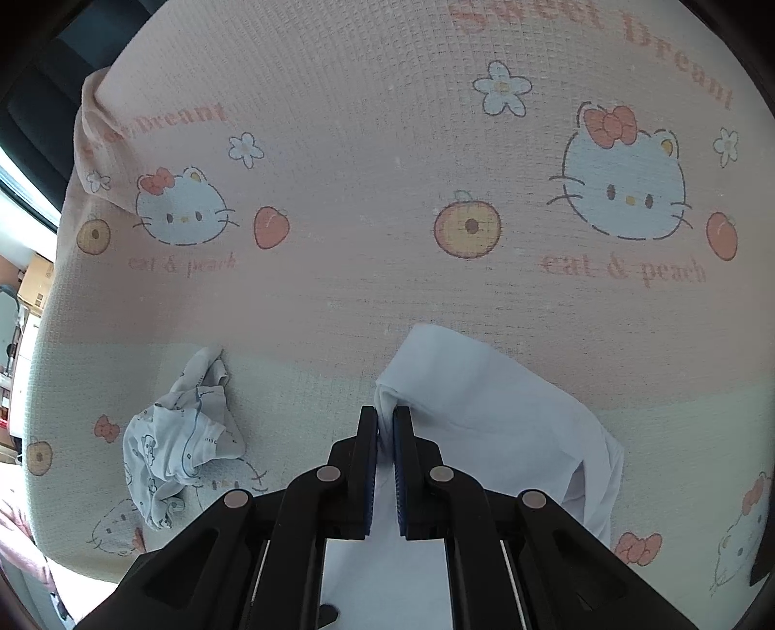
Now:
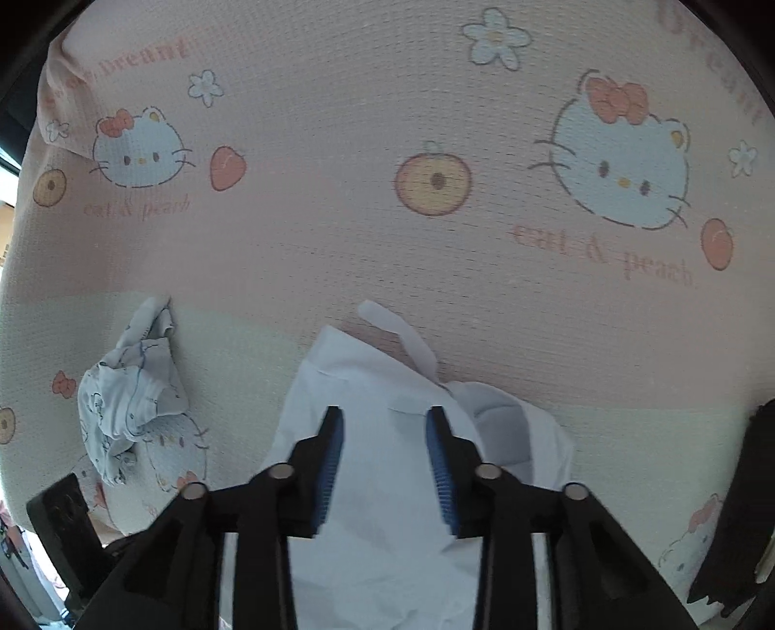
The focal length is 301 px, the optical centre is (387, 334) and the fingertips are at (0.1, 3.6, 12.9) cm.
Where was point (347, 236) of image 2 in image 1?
[396, 284]
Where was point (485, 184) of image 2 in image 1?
[512, 223]
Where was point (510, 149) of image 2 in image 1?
[529, 189]
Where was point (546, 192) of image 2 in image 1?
[565, 222]
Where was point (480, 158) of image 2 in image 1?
[505, 201]
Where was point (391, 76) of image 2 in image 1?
[418, 134]
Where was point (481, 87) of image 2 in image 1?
[497, 136]
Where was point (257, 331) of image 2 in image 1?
[316, 376]
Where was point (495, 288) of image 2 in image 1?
[534, 316]
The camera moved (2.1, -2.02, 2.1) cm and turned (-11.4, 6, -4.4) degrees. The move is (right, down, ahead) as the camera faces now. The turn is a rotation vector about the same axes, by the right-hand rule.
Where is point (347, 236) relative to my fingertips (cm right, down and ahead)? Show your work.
Same point in image 1: (396, 284)
Lens distortion: too large to triangulate
Depth by eye ≈ 26.5 cm
Right of the camera ≈ -3.6 cm
Down from the camera ≈ -9.0 cm
From the fingertips = (right, down, depth) − fingertips = (-3.6, -9.0, 26.5) − (0.1, 3.6, 12.9) = (-3.7, -12.6, 13.6) cm
Would closing now pinch that exact spot? no
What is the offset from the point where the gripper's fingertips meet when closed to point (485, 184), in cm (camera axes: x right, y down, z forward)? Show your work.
Same point in image 1: (512, 223)
Lens distortion: too large to triangulate
Depth by eye ≈ 23.7 cm
Right of the camera ≈ 8.9 cm
Down from the camera ≈ -13.5 cm
From the fingertips = (right, down, depth) − fingertips = (8.9, -13.5, 23.7) − (0.1, 3.6, 12.9) = (8.8, -17.1, 10.8) cm
Would closing now pinch that exact spot? no
